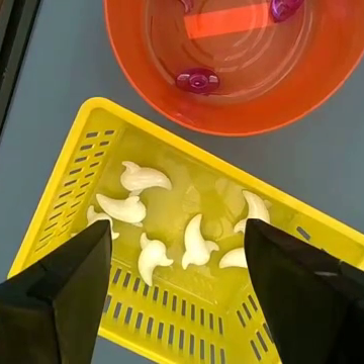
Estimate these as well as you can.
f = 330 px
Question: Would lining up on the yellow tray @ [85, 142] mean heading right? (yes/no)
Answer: no

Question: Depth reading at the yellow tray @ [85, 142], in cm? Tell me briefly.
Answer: 15.9cm or so.

